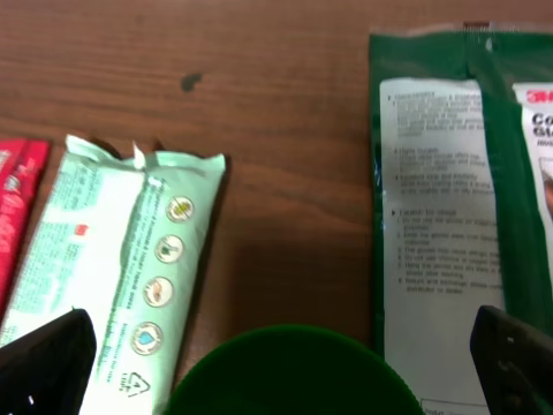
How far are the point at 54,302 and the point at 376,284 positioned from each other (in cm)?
13.9

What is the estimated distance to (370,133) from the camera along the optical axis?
201 mm

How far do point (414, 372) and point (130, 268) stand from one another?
12.5 cm

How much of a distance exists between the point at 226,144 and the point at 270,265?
0.071 meters

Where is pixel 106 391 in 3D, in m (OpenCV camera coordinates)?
(-0.066, 0.072, 0.145)

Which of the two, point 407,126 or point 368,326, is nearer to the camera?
point 368,326

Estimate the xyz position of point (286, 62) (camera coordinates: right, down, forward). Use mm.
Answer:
(6, -86, 223)

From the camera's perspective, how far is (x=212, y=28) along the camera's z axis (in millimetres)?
234

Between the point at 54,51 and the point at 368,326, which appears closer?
the point at 368,326

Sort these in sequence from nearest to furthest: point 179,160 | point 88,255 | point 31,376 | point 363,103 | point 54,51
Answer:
point 31,376 → point 88,255 → point 179,160 → point 363,103 → point 54,51

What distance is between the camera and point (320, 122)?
0.207 meters

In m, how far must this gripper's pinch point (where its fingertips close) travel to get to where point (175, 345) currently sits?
0.078

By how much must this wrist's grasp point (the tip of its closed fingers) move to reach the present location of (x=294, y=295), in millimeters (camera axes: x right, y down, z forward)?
(8, 7, 80)

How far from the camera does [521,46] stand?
0.209 meters

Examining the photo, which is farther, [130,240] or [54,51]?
[54,51]

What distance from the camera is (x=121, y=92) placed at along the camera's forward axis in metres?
0.219

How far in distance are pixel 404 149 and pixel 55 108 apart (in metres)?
0.197

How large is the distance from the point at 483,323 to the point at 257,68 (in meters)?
0.183

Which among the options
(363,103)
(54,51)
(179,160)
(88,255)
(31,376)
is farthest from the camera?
(54,51)

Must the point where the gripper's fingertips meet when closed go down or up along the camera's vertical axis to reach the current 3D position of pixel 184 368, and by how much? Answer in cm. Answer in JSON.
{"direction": "down", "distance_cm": 3.6}

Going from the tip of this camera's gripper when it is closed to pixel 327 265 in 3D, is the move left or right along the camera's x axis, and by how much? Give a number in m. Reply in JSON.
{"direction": "right", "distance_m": 0.024}

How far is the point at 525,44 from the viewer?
0.210 metres

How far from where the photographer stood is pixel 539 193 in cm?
17.2

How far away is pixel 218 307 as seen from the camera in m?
0.174

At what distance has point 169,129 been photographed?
20.9 cm

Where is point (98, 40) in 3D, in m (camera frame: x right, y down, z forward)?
(-0.112, -0.105, 0.234)

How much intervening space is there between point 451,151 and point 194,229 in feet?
0.424
